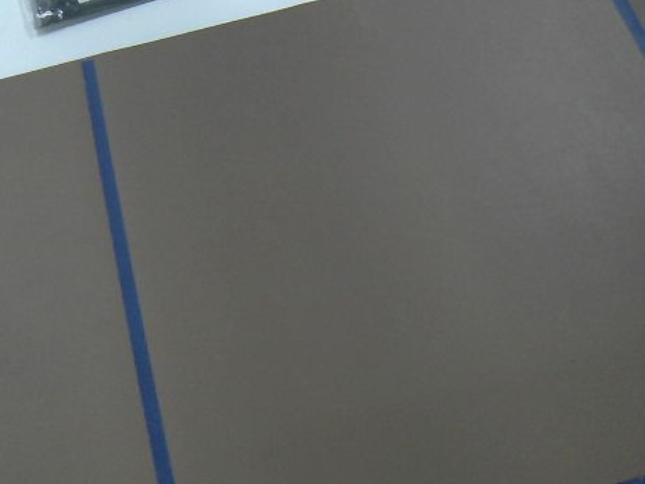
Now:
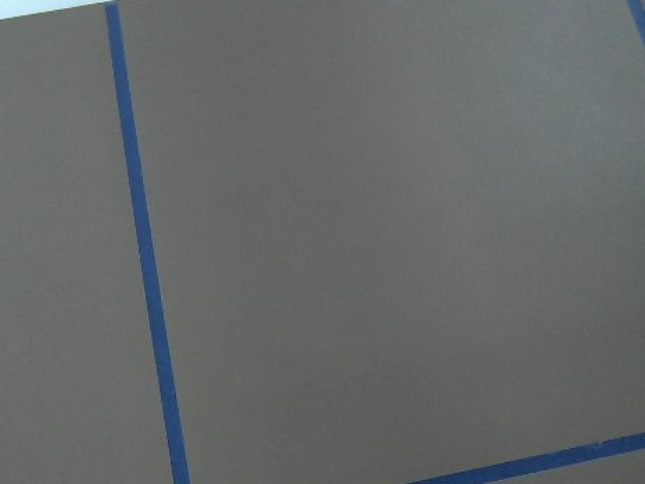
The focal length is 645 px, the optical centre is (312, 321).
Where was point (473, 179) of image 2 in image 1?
[472, 202]
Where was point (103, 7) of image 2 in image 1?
[80, 64]
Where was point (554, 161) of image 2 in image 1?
[557, 176]
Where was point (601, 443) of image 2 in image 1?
[640, 476]
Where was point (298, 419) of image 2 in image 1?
[302, 472]
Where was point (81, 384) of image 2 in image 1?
[68, 450]
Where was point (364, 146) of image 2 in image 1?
[354, 178]
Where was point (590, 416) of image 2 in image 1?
[624, 448]
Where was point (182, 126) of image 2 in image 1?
[165, 174]
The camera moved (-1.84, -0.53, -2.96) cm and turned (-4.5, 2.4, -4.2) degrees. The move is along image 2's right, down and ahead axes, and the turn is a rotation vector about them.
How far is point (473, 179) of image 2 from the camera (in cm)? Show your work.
In image 1: (472, 202)
Lens distortion: small
Corrected for the turn = (472, 202) rotated by (4.5, -2.4, 4.2) degrees = (456, 161)
Shift in y = 161 − 179 = -18 px
Pixels from centre = 161 − 321 = -160 px
Depth = (focal length × move down − pixels from centre × move ahead) / shift = (645 × (-0.53) − (-160) × (-2.96)) / (-18) = (-341.85 − 473.6) / (-18) = -815.45 / (-18) = 45.3 cm
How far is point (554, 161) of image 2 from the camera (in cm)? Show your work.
In image 1: (557, 176)
Lens distortion: small
Corrected for the turn = (557, 176) rotated by (4.5, -2.4, 4.2) degrees = (543, 142)
Shift in y = 142 − 161 = -19 px
Pixels from centre = 142 − 321 = -179 px
Depth = (focal length × move down − pixels from centre × move ahead) / shift = (645 × (-0.53) − (-179) × (-2.96)) / (-19) = (-341.85 − 529.84) / (-19) = -871.69 / (-19) = 45.9 cm
